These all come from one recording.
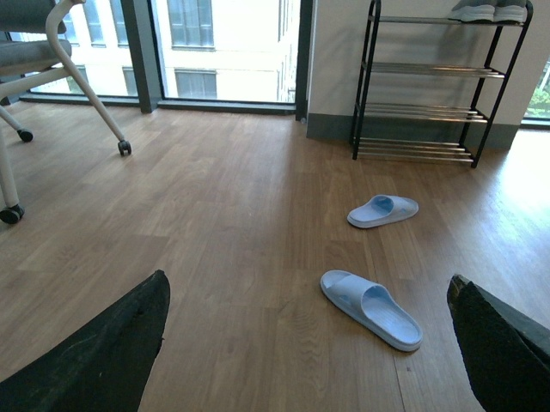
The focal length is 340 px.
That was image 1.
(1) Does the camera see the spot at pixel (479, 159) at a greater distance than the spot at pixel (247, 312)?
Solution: yes
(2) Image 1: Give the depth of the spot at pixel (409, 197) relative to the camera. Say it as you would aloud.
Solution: one hundred fifteen centimetres
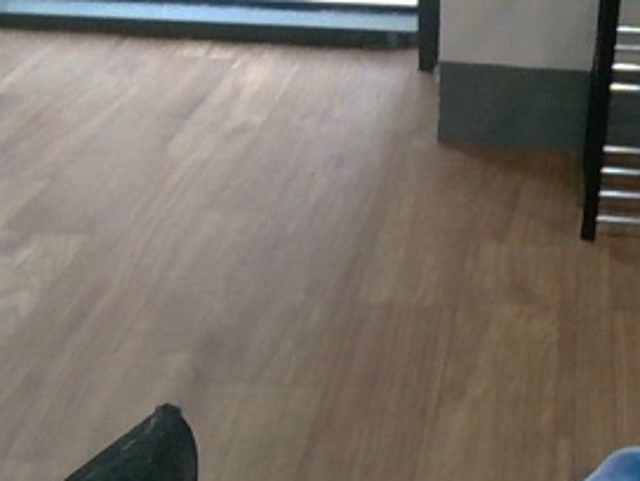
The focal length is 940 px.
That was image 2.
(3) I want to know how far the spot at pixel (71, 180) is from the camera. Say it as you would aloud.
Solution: one hundred twenty-three centimetres
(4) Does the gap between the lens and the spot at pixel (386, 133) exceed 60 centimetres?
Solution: yes
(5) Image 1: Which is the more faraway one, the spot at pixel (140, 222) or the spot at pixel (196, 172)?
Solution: the spot at pixel (196, 172)
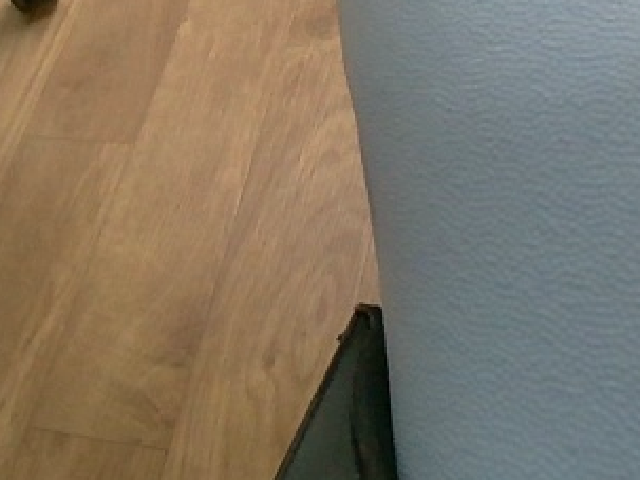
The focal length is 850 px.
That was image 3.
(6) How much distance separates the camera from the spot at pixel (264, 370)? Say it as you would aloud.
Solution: fifty-eight centimetres
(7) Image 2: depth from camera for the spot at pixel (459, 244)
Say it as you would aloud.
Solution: one hundred six centimetres
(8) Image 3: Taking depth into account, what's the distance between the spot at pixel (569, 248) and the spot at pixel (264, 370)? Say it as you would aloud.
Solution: fifty-three centimetres
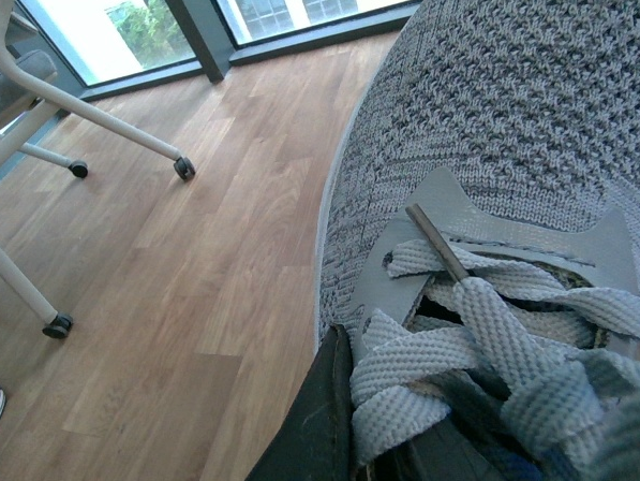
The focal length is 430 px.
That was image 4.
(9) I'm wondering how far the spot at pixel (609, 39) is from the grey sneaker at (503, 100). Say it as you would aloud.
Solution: three centimetres
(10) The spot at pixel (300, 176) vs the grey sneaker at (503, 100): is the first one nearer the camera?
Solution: no
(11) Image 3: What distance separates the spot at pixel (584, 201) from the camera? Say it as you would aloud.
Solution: six centimetres
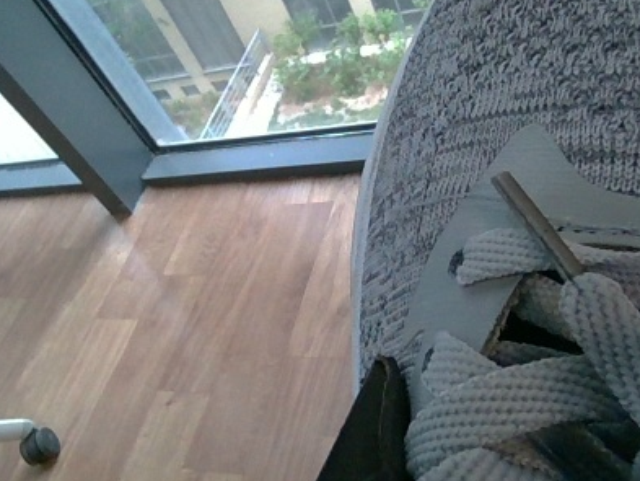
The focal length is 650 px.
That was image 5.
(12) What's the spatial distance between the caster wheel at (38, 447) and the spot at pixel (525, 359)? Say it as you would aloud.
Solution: one hundred eight centimetres
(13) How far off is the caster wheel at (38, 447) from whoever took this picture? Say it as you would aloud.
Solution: one hundred one centimetres
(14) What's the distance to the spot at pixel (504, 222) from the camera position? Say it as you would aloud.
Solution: nine centimetres
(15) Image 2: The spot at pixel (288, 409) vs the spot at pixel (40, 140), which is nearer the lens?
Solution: the spot at pixel (288, 409)
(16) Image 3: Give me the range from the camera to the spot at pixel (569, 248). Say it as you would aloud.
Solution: six centimetres
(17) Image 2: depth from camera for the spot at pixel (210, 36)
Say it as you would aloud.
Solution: one hundred seventy-three centimetres
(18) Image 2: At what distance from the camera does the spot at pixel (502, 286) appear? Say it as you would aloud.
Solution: ninety-eight centimetres
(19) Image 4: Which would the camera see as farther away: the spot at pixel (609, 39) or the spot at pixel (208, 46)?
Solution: the spot at pixel (208, 46)
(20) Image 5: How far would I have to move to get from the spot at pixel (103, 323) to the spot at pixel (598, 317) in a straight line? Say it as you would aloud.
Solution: one hundred twenty centimetres
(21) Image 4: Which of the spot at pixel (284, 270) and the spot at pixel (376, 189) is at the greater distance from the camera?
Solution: the spot at pixel (284, 270)
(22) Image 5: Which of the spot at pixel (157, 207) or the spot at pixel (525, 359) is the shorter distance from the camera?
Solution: the spot at pixel (525, 359)
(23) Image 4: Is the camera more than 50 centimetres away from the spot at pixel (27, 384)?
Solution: yes
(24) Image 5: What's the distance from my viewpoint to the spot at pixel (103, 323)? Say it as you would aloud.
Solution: one hundred eighteen centimetres
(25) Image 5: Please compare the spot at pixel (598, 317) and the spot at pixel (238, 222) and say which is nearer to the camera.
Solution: the spot at pixel (598, 317)
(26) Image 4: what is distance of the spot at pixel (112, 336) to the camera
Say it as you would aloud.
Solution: eighty-four centimetres
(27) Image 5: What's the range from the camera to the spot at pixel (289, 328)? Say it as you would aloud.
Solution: one hundred centimetres
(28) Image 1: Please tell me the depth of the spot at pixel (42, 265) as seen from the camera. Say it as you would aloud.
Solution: eighty-two centimetres
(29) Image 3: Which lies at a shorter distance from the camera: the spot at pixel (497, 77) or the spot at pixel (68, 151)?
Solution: the spot at pixel (497, 77)
